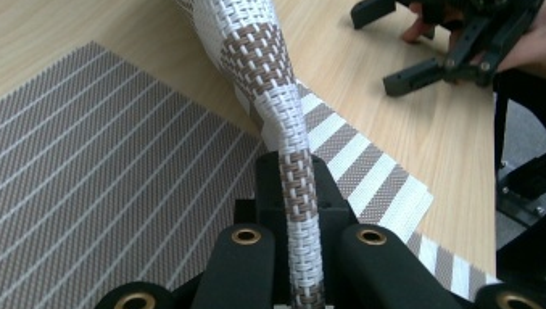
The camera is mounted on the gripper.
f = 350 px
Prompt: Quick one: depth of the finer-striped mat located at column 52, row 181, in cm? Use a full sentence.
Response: From the lens, the finer-striped mat located at column 52, row 181 is about 16.5 cm away.

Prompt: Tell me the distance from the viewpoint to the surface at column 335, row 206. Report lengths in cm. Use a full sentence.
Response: The camera sees the surface at column 335, row 206 at a depth of 8.2 cm.

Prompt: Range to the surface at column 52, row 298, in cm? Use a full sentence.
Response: The depth of the surface at column 52, row 298 is 13.7 cm.

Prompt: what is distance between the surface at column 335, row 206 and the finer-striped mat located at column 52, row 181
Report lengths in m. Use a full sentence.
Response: The straight-line distance between the surface at column 335, row 206 and the finer-striped mat located at column 52, row 181 is 0.148 m.

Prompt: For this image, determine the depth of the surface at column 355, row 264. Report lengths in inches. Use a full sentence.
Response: Relative to the camera, the surface at column 355, row 264 sits at a depth of 2.6 in.

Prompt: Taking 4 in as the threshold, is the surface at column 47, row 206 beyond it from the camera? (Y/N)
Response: Y

